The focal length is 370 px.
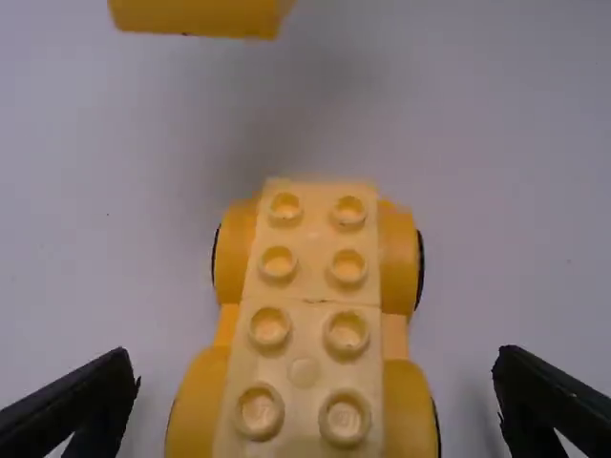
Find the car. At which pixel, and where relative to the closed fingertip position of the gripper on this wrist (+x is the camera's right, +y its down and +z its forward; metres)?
(304, 334), offset (-0.003, -0.013, -0.015)

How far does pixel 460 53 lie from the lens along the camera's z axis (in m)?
0.215

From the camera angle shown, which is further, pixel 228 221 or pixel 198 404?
pixel 228 221

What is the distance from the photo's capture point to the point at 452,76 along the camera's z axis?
7.96 inches

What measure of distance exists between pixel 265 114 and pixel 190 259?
0.282 ft

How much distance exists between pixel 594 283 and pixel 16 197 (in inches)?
8.93

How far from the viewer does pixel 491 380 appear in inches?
4.44

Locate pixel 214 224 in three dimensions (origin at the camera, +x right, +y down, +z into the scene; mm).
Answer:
(-39, -3, 146)

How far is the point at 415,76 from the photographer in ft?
0.663

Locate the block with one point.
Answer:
[195,16]

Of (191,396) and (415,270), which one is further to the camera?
(415,270)

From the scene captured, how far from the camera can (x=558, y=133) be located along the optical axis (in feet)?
0.580

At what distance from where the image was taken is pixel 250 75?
0.664ft

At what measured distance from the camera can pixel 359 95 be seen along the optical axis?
0.192 meters

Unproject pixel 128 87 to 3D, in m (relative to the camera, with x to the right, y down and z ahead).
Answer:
(-0.099, -0.077, 0.197)

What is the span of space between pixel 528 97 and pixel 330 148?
111mm

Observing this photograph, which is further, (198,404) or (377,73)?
(377,73)

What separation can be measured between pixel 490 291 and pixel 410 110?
0.100m

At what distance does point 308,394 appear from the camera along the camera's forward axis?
73 mm
